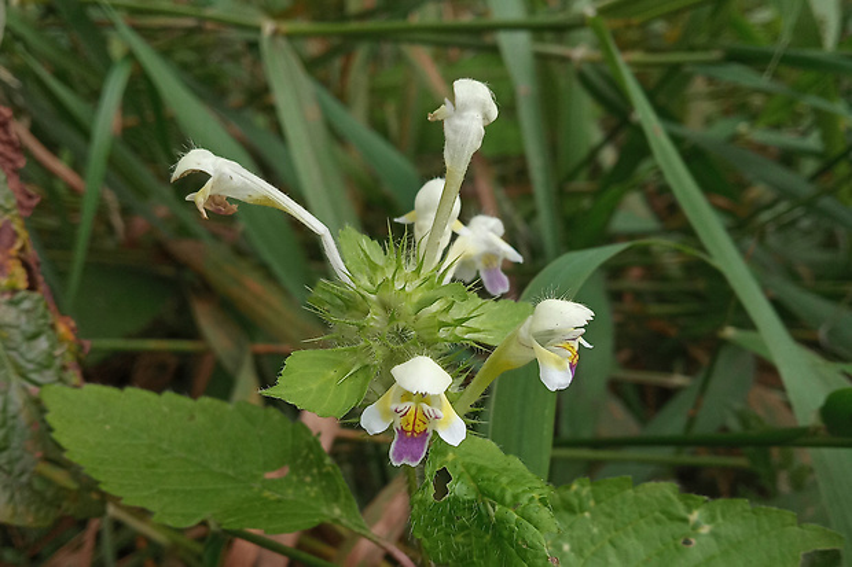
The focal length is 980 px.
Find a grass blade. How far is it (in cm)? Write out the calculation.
Pixel: (227, 147)
Opposite edges: (111, 13), (304, 284)
Size in the image = sqrt((304 - 111)**2 + (284 - 13)**2) = 333 px
Actual size ~ 7.3 cm
Distance = focal length * actual size / size in the image = 980 * 7.3 / 333 = 21.5 cm
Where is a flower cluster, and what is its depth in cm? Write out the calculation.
Pixel: (415, 294)
Opposite edges: (205, 150), (551, 389)
Size in the image = sqrt((551 - 205)**2 + (389 - 150)**2) = 421 px
Actual size ~ 5.9 cm
Distance = focal length * actual size / size in the image = 980 * 5.9 / 421 = 13.7 cm
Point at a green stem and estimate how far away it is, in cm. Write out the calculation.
Pixel: (722, 441)
Opposite edges: (554, 441), (851, 438)
Size in the image = sqrt((851 - 554)**2 + (441 - 438)**2) = 297 px
Actual size ~ 5.1 cm
Distance = focal length * actual size / size in the image = 980 * 5.1 / 297 = 16.8 cm
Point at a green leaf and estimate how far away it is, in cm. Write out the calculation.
Pixel: (202, 459)
Opposite edges: (48, 415), (356, 505)
Size in the image = sqrt((356 - 48)**2 + (505 - 415)**2) = 321 px
Actual size ~ 5.1 cm
Distance = focal length * actual size / size in the image = 980 * 5.1 / 321 = 15.6 cm
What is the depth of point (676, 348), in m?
0.286
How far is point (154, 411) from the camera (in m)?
0.158
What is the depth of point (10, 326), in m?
0.163
